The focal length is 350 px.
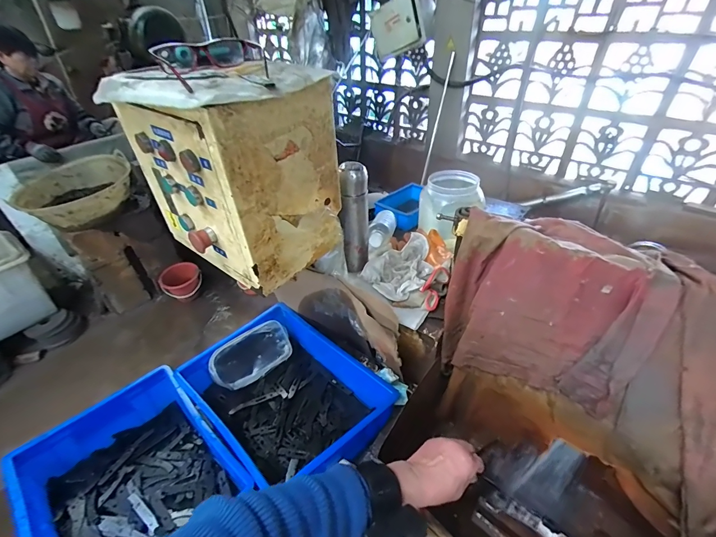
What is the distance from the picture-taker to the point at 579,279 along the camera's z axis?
1.626 ft

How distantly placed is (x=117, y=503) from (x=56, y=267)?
1.835 m

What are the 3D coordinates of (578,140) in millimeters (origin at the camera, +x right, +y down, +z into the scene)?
(1311, -764, 2061)

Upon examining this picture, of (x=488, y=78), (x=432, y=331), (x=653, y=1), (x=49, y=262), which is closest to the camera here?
(x=432, y=331)

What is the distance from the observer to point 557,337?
0.491 m

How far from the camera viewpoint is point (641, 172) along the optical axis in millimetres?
1915

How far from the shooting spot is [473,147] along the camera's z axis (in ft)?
8.154

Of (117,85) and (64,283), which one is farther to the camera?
(64,283)

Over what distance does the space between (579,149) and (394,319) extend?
2.099m

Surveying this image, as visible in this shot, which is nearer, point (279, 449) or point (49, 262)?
point (279, 449)

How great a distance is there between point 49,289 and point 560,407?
256.5 cm

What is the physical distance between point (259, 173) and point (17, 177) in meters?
1.931

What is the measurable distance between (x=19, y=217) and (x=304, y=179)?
70.67 inches

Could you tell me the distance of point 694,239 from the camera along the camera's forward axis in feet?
6.109

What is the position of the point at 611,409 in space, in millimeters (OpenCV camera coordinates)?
(338, 188, 462)

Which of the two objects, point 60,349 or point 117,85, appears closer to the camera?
point 117,85

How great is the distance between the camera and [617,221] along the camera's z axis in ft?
6.690

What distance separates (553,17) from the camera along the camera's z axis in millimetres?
1908

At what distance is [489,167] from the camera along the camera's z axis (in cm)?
246.3

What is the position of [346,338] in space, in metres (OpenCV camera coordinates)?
(-0.029, 0.175, 0.859)

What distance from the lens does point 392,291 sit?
0.685 metres

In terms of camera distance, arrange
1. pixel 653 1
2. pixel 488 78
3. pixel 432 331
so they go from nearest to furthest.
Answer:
1. pixel 432 331
2. pixel 653 1
3. pixel 488 78

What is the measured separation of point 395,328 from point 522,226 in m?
0.272
